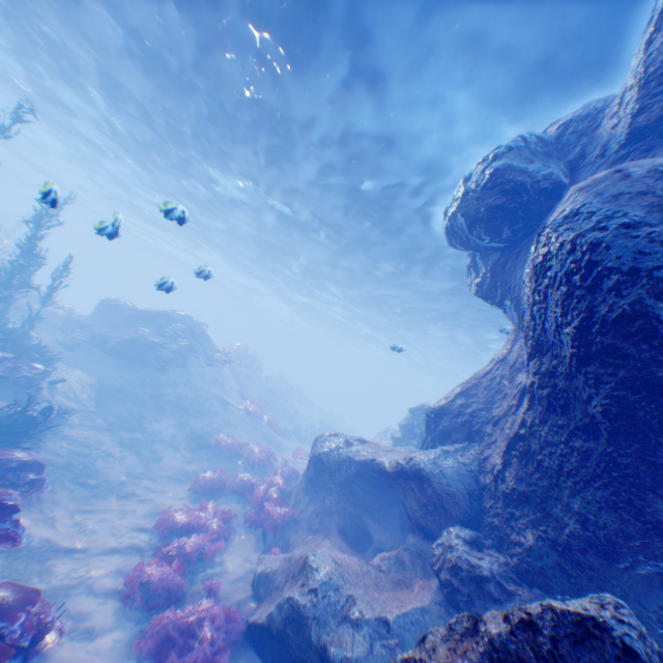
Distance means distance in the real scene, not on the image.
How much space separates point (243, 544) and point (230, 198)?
19856 mm

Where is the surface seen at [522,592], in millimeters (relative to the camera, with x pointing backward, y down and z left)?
(-4922, 3868, -2838)

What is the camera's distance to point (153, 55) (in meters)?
12.5

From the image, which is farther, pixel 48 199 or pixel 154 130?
pixel 154 130

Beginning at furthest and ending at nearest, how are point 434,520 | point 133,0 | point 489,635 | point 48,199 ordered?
point 133,0 > point 434,520 > point 48,199 > point 489,635

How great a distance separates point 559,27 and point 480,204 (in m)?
3.79

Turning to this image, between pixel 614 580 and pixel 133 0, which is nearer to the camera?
pixel 614 580

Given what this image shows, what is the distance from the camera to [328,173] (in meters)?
14.8

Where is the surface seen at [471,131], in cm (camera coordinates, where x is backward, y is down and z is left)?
(-985, -596, -417)

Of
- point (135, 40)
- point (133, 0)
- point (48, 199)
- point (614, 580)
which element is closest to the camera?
point (614, 580)

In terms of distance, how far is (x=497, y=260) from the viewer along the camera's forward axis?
800 cm

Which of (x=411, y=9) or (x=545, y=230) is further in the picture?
(x=411, y=9)

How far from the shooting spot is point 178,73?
12.8m

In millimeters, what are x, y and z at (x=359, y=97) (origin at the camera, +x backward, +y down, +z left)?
(-10414, -7339, -895)

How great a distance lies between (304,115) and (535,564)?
46.0 ft

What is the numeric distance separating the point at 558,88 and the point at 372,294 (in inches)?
813

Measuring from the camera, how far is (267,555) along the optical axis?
8453 mm

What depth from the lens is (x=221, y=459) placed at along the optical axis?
1470 cm

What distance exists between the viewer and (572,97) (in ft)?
26.0

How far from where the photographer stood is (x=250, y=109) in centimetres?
1305

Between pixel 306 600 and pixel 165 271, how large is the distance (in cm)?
8321

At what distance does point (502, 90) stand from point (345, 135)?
548 cm

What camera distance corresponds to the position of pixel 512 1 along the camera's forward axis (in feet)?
22.1
